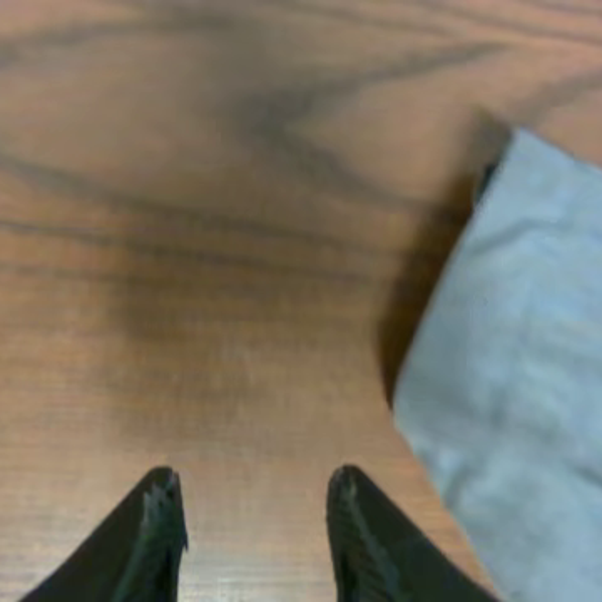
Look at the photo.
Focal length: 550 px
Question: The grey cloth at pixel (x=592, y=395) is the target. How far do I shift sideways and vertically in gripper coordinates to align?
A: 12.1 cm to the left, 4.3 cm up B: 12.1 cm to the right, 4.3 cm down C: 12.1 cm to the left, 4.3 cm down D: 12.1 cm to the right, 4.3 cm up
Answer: B

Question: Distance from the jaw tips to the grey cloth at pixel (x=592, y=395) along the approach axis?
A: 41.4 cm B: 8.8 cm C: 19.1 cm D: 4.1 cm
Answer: B

